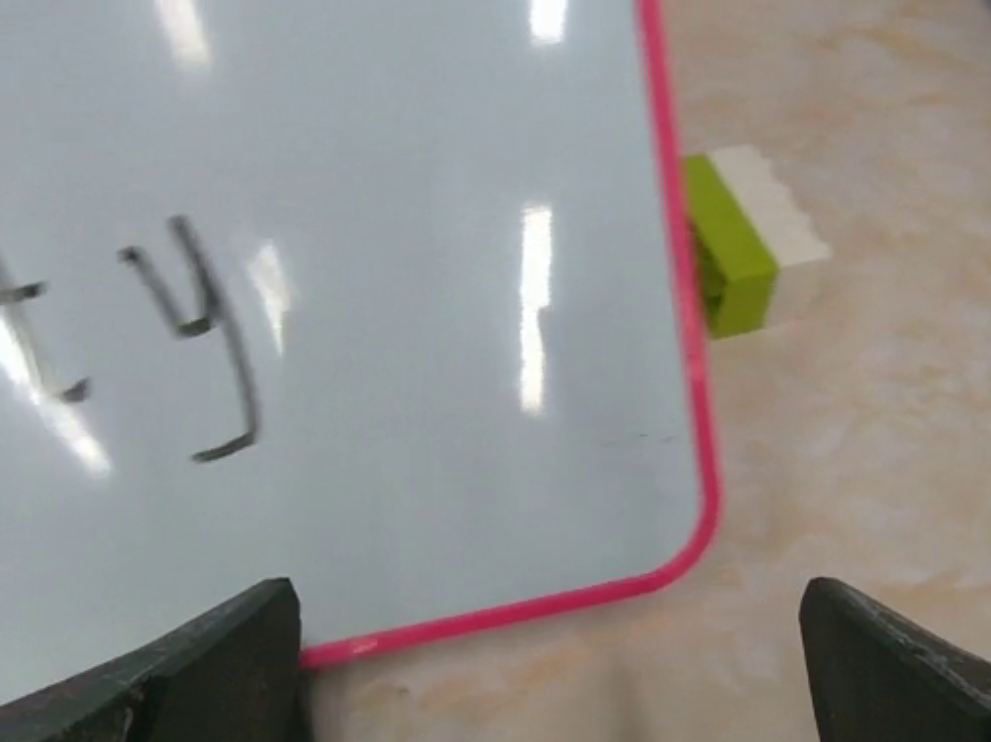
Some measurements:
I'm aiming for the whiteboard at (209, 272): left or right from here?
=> left
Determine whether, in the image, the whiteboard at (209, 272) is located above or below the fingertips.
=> above
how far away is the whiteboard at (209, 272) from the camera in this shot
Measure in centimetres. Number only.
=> 19.9
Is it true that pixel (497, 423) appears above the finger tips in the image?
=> yes
